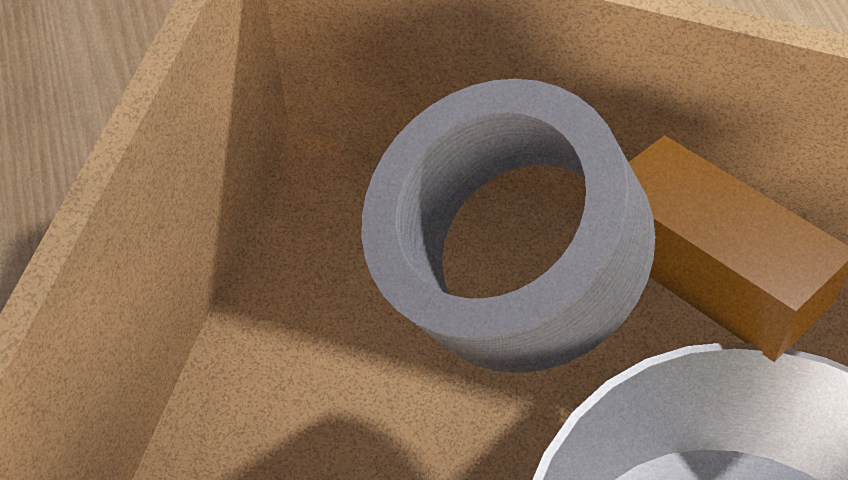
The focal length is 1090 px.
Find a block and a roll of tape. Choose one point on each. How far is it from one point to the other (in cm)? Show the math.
Block: at (736, 250), depth: about 42.3 cm
Roll of tape: at (462, 163), depth: about 45.0 cm
Difference across the image: about 11.1 cm
Depth difference = 45.0 - 42.3 = 2.7 cm
Total distance = sqrt(difference across the image^2 + depth difference^2) = sqrt(11.1^2 + 2.7^2) = 11.4 cm
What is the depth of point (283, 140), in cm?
61.9
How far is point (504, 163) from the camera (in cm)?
46.0
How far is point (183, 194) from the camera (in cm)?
49.2
